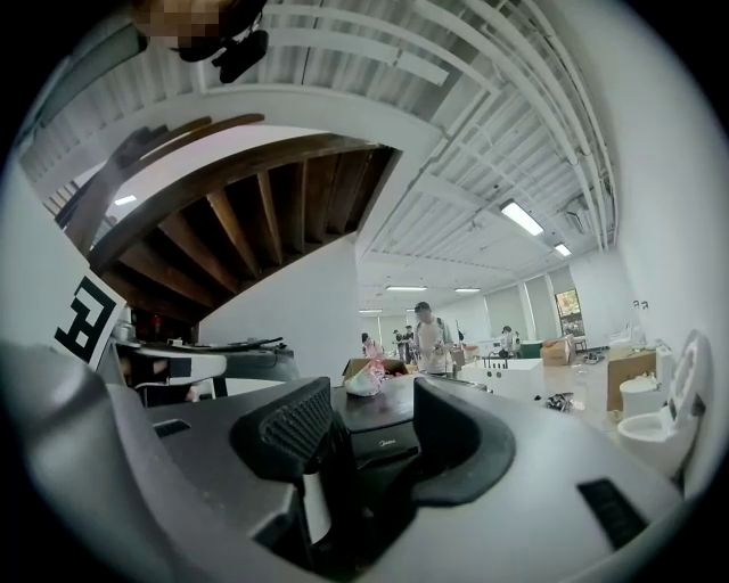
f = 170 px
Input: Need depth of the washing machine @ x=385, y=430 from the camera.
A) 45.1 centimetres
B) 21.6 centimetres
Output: A
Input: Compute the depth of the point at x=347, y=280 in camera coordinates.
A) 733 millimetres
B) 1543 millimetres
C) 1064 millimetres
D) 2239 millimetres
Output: D
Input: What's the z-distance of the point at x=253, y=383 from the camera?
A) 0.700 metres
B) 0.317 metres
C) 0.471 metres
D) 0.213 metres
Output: C
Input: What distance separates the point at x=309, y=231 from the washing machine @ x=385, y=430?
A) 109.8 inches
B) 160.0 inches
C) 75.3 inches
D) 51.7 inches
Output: C
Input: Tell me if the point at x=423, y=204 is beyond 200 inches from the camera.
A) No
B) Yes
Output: A
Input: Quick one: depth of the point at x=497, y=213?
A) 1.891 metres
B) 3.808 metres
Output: A
